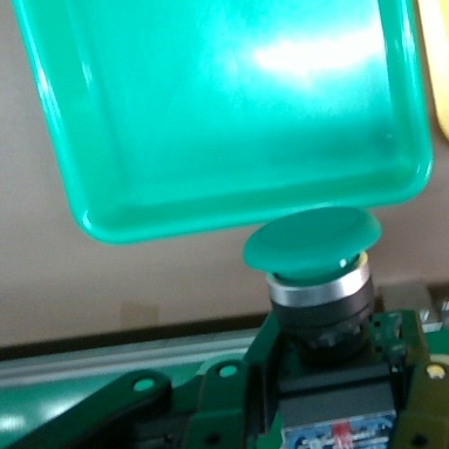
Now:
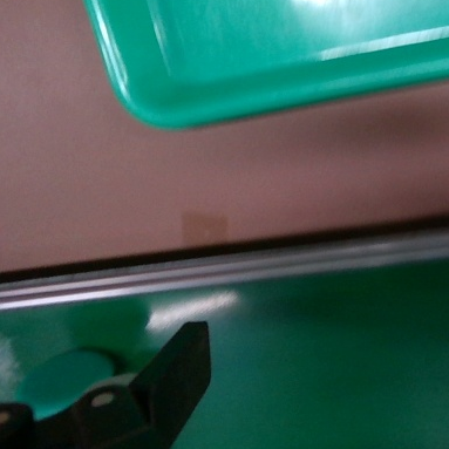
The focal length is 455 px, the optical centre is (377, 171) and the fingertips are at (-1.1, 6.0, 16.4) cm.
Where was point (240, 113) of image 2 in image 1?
[173, 235]
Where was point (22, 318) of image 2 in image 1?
out of view
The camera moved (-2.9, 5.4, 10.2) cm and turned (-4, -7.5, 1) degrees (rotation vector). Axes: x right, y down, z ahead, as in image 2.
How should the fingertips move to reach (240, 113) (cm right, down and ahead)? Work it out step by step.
Same point in image 1: (173, 235)
Lens distortion: small
Corrected for the turn = (173, 235) rotated by (4, 7.5, -1) degrees = (243, 203)
Parallax in y = 203 - 113 = 90 px
Pixels from centre = 203 - 171 = 32 px
Depth = (focal length × move down - pixels from centre × move ahead) / parallax = (455 × 5.4 - 32 × 10.2) / 90 = (2457 - 326.4) / 90 = 2130.6 / 90 = 23.7 cm
Right of the camera = (x - centre x) × depth / focal length = (240 - 377) × 23.7 / 455 = -7.1 cm
Down from the camera = (y - centre y) × depth / focal length = (113 - 171) × 23.7 / 455 = -3.0 cm
Offset = (right, down, depth) - fingertips = (-7.1, -3.0, 23.7) - (-1.1, 6.0, 16.4) = (-6.0, -9.0, 7.3) cm
Would closing now pinch that exact spot? no
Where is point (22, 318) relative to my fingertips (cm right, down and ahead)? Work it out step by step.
Same point in image 1: out of view, so can't triangulate
Estimated depth ≈ 22.4 cm
Right of the camera ≈ -17.7 cm
Down from the camera ≈ 7.3 cm
Offset = (right, down, depth) - fingertips = (-17.7, 7.3, 22.4) - (-1.1, 6.0, 16.4) = (-16.6, 1.3, 6.0) cm
Would closing now pinch that exact spot? no
